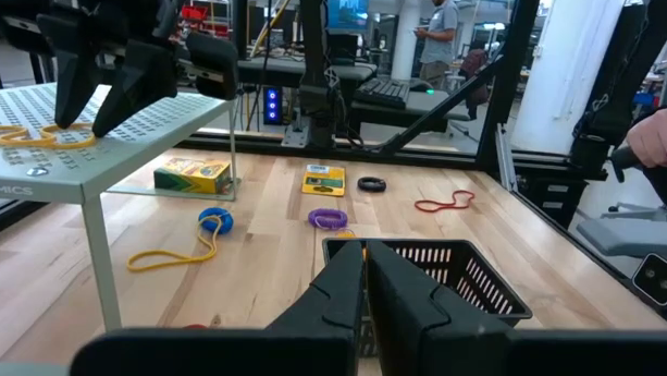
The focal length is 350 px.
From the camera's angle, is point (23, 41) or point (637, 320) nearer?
point (23, 41)

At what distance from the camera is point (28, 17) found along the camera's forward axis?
276 mm

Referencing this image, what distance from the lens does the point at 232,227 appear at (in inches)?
18.29

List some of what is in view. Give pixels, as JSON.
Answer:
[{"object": "band", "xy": [25, 134]}]

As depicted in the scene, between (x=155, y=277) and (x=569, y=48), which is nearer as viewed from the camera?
(x=155, y=277)

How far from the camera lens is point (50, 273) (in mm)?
345

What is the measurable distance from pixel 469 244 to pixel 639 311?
0.202 meters

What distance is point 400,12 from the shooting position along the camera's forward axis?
2964mm

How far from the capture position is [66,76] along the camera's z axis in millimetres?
261

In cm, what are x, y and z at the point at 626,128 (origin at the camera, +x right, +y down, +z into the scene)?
(62.4, -12.7, 74.6)

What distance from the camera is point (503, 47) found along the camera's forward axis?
2.301ft

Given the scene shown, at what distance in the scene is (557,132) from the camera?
11.815 feet

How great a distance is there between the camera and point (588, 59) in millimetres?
3353

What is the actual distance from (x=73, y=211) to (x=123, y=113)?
0.270 metres

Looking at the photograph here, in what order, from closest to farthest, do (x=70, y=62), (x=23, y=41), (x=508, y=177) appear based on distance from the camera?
(x=70, y=62) < (x=23, y=41) < (x=508, y=177)

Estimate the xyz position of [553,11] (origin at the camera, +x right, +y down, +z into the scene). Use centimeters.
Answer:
(211.3, -169.4, 337.6)

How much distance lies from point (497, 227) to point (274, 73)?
886 mm

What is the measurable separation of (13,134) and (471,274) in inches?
15.33
